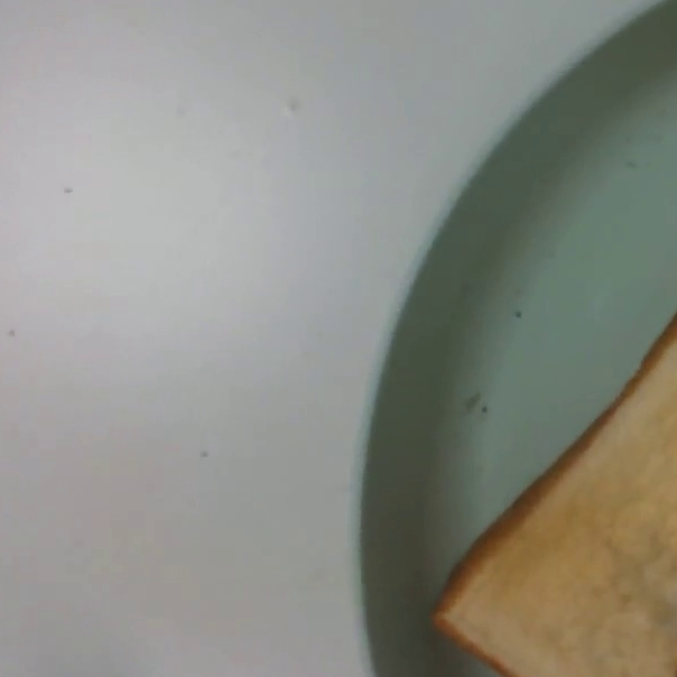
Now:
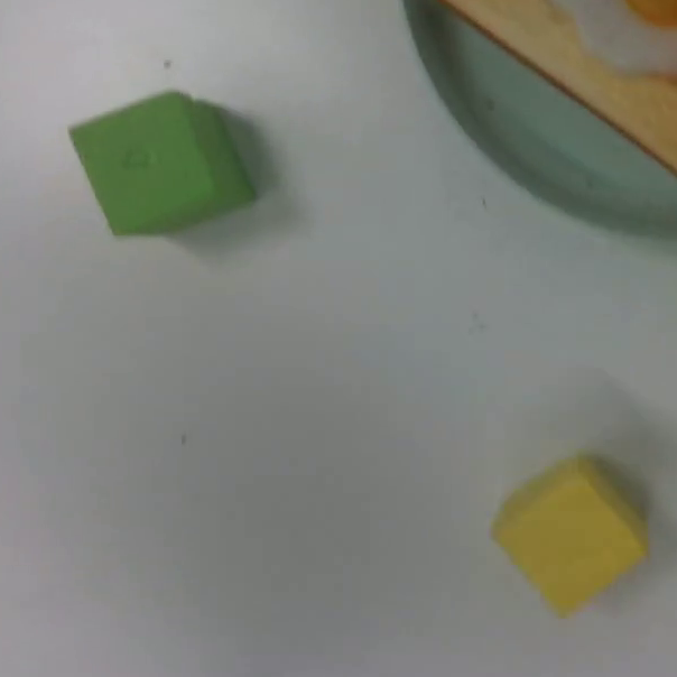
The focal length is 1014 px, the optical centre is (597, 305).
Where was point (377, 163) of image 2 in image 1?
out of view
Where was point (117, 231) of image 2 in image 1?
out of view
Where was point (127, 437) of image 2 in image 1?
out of view
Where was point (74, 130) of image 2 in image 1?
out of view
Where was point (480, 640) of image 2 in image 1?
out of view
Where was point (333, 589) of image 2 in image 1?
out of view
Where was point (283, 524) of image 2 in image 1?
out of view
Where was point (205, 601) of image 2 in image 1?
out of view
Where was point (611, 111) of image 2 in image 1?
out of view
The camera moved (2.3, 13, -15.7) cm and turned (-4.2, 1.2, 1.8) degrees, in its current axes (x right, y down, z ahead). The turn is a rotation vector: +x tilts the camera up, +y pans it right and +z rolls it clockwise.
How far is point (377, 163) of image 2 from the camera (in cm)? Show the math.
In image 1: out of view, so can't triangulate
Estimated depth: about 33.4 cm
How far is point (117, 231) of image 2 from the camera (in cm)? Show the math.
In image 1: out of view, so can't triangulate
Estimated depth: about 30.1 cm
